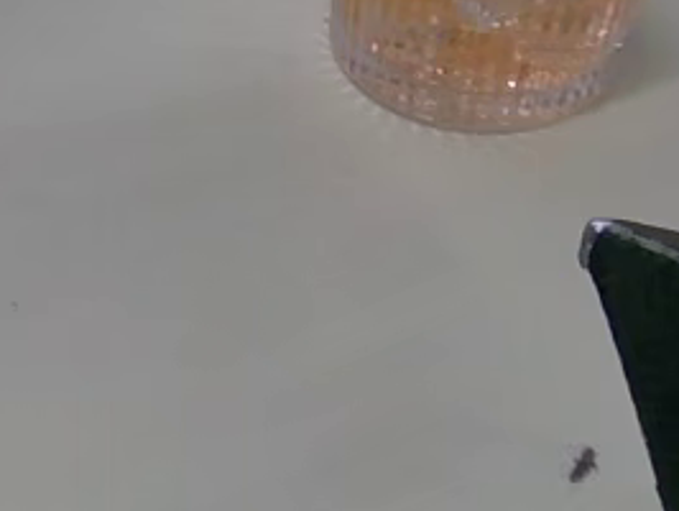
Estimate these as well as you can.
Prompt: Which is the far one, the spot at (80, 399) or the spot at (463, 152)? Tell me briefly.
Response: The spot at (463, 152) is the farther one.

Prompt: How far is the spot at (442, 274) from me, looking through this camera? Measure in centimeters. Tell me briefly.
Response: Its depth is about 20.2 cm.

Prompt: Which is the far one, the spot at (338, 83) or the spot at (67, 333)? Tell me briefly.
Response: The spot at (338, 83), it's more distant.

Prompt: Which of the spot at (49, 410) and the spot at (555, 200) is the camera farther from? Tell me briefly.
Response: It would be the spot at (555, 200).

